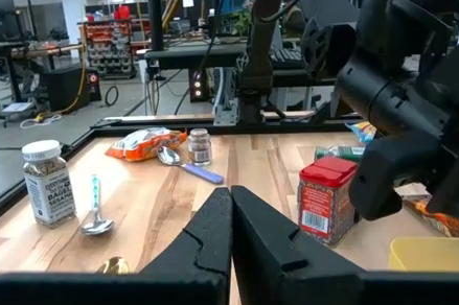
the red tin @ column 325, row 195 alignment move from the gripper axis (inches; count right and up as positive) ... (4.9, -4.7)
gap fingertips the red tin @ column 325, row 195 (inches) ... 10.9
